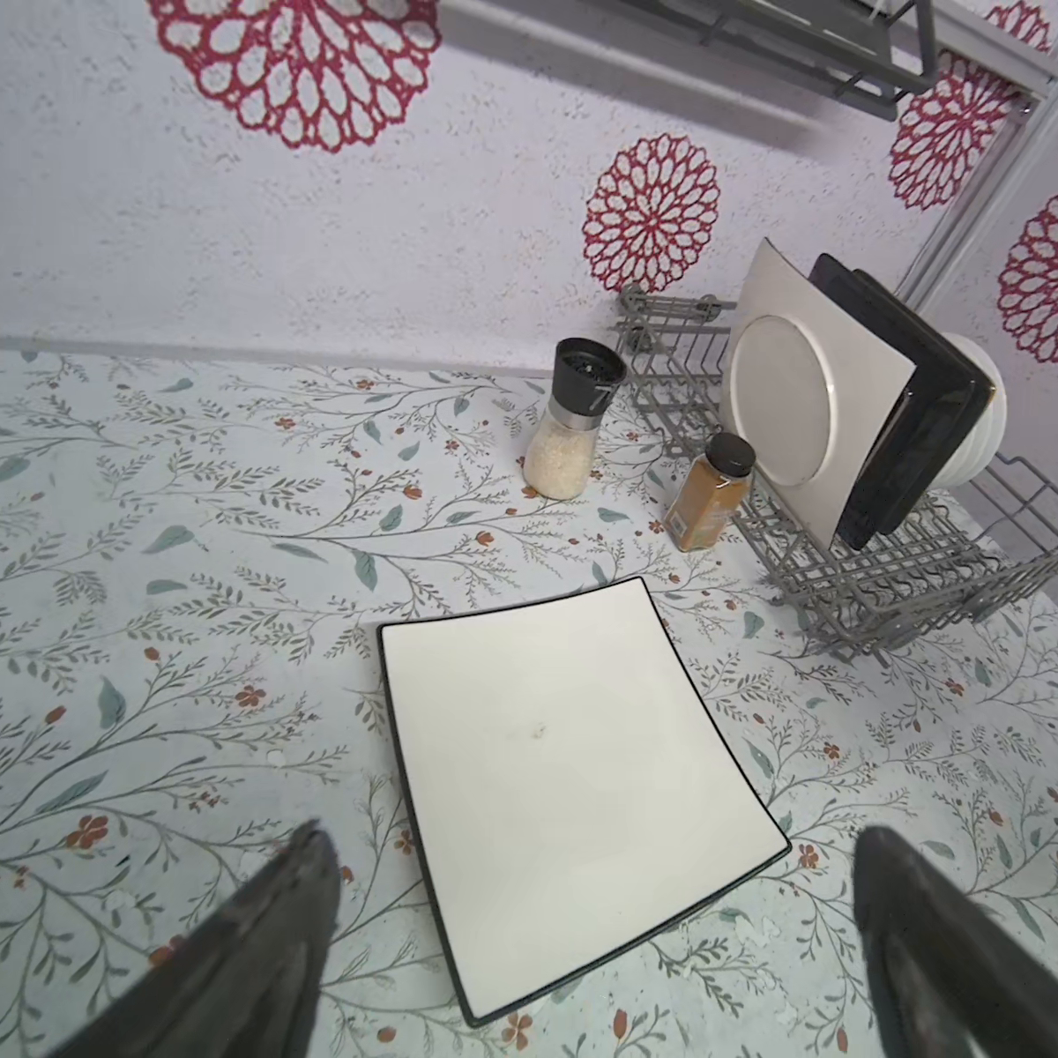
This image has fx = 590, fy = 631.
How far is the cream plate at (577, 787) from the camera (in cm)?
40.6
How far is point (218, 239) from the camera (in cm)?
52.6
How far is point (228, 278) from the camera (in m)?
0.55
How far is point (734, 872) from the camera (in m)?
0.38
